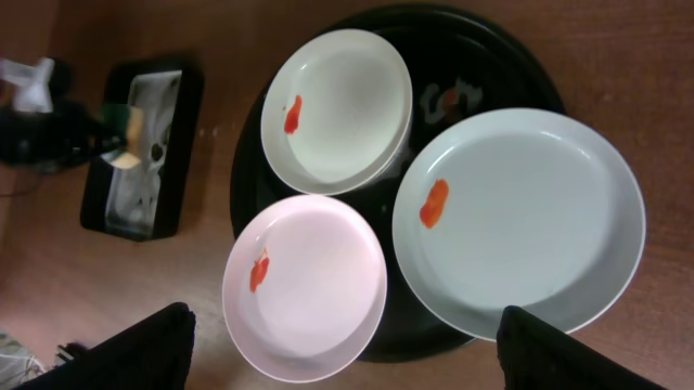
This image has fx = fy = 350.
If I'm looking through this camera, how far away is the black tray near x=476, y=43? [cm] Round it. About 34 cm
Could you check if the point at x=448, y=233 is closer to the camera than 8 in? No
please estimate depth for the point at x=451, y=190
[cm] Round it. About 33 cm
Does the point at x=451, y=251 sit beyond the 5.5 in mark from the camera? Yes
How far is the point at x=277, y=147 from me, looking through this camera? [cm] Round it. About 42 cm
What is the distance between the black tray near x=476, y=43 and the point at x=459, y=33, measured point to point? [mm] About 22 mm
